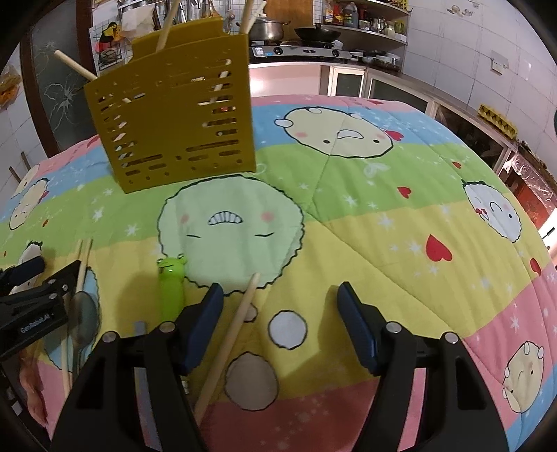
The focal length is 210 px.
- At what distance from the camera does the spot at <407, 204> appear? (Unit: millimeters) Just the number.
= 165
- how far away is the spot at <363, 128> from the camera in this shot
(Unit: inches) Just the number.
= 10.1
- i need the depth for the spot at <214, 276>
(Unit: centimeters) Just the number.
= 13.1
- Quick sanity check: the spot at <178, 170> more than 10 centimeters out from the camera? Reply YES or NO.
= YES.
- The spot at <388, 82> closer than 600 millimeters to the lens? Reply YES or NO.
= NO.
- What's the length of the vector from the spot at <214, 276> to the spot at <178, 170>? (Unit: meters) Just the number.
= 0.119
